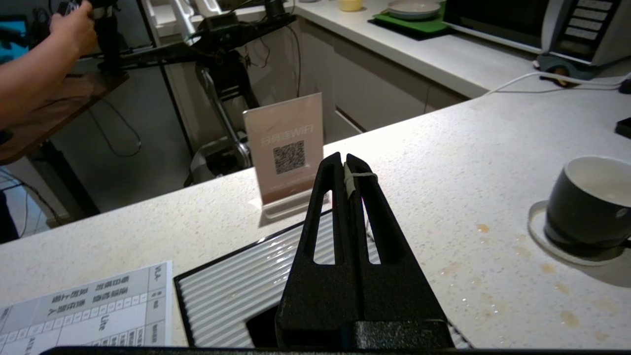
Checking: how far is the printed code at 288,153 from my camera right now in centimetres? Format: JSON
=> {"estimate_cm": 42.7}
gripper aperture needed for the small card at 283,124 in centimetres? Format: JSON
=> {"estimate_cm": 10.0}
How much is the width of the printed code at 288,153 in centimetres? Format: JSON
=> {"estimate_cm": 4.2}
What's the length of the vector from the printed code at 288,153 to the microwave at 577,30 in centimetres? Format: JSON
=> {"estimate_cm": 77.1}
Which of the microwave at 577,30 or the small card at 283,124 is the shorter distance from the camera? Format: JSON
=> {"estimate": "small card"}
